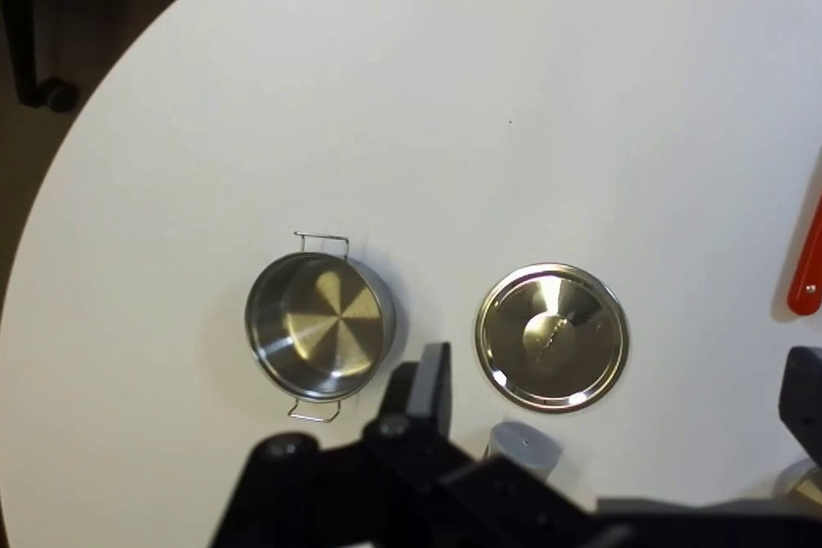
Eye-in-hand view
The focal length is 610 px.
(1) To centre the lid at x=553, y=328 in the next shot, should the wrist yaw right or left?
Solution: Right
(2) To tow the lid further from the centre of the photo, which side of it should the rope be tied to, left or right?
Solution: Right
